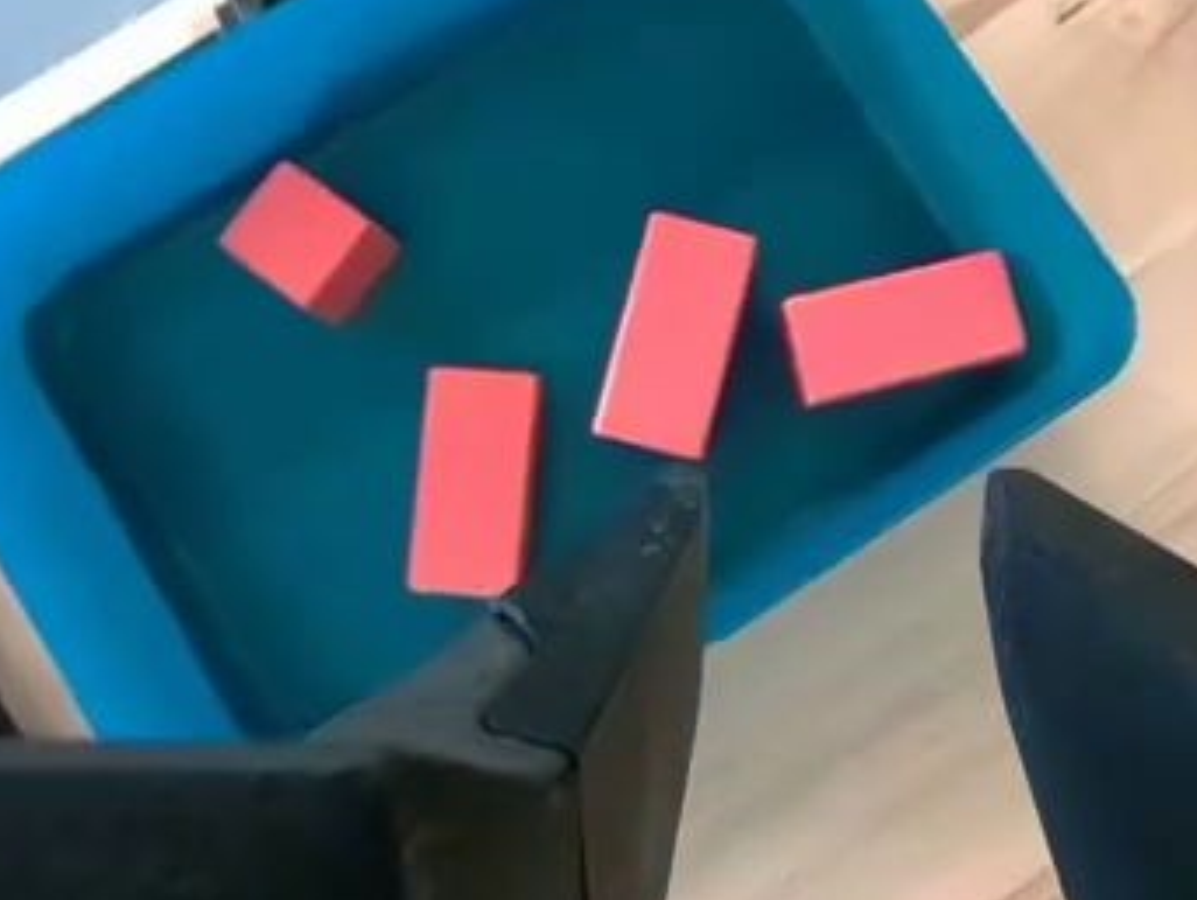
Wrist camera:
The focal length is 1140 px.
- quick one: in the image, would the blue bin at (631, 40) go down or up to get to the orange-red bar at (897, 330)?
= down
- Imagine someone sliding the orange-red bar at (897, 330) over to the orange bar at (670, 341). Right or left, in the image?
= left
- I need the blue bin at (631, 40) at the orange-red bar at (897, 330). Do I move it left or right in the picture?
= right
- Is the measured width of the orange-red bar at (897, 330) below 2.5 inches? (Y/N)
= Y
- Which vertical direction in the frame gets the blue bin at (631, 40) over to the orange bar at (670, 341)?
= down
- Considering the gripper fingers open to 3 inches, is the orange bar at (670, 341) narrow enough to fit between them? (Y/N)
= Y
